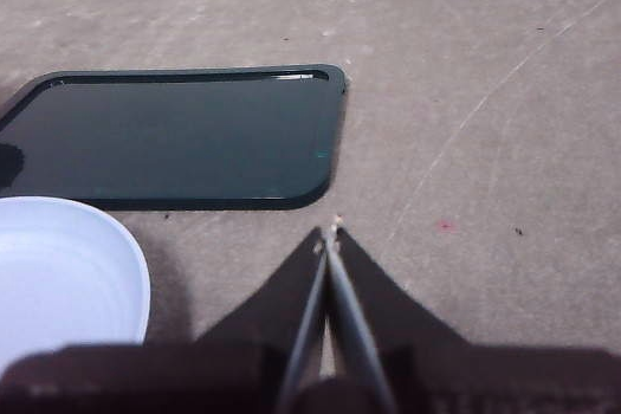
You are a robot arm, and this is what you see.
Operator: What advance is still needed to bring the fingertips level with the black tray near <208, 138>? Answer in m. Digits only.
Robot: 0.243
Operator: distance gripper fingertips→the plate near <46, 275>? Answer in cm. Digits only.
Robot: 23.1
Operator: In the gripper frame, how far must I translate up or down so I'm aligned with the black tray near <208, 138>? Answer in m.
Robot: 0.063 down
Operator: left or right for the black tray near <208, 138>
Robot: left
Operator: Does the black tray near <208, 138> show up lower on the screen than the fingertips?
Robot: no
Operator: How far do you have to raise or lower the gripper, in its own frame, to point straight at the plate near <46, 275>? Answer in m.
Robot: 0.102 down
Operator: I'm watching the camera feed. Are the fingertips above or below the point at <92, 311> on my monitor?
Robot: above
